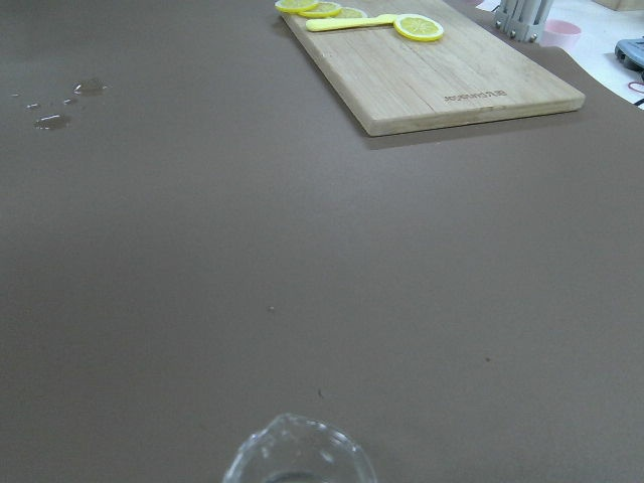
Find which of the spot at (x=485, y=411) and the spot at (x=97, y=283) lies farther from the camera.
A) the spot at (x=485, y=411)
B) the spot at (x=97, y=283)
B
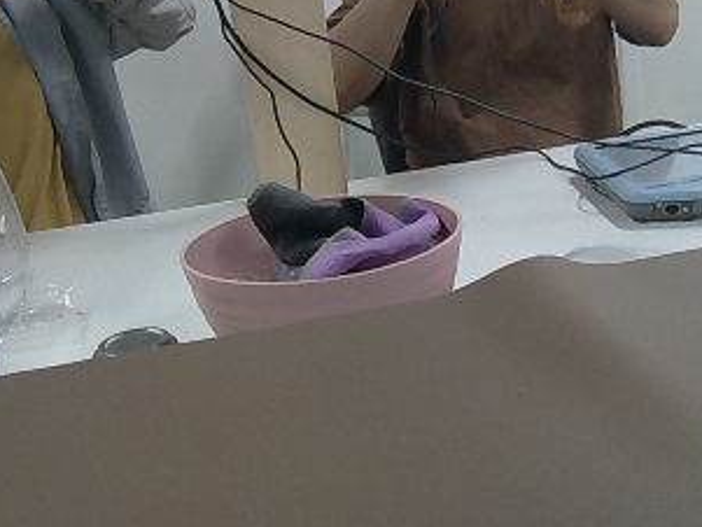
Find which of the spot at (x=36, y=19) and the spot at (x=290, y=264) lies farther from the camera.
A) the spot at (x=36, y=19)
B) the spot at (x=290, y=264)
A
